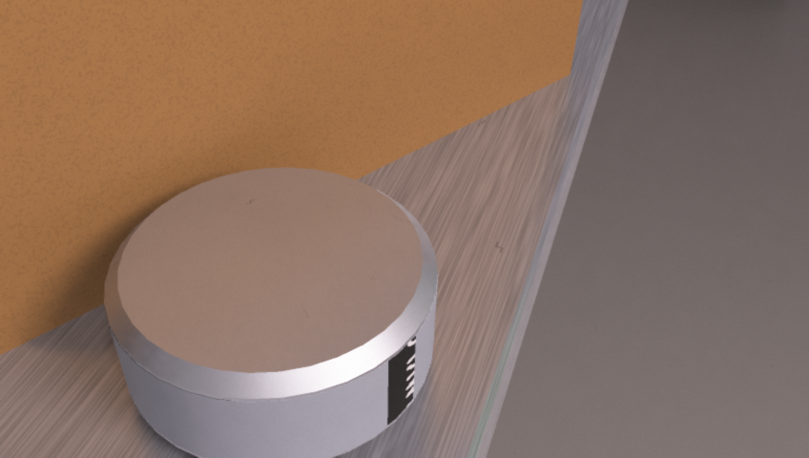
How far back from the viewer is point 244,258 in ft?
0.694

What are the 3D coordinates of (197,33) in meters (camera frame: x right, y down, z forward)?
(-0.055, -0.052, 0.221)

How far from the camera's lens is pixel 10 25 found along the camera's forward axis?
0.187 meters

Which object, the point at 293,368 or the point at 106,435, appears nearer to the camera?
the point at 293,368

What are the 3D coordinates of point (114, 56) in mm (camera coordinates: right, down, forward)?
(-73, -43, 208)

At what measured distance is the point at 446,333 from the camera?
9.47 inches

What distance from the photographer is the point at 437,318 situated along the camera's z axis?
0.804ft

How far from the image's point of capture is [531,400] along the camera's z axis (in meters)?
1.152

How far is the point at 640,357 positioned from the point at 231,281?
109.8 centimetres

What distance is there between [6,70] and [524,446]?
99.1 centimetres

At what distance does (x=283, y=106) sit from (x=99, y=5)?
0.069m

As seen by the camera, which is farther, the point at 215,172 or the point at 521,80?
the point at 521,80

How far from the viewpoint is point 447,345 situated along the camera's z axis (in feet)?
0.777

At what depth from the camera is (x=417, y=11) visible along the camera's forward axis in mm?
273

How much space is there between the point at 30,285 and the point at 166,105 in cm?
6.2

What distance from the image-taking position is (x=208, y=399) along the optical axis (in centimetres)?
18.4

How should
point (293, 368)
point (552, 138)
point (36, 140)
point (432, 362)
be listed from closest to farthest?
point (293, 368)
point (36, 140)
point (432, 362)
point (552, 138)
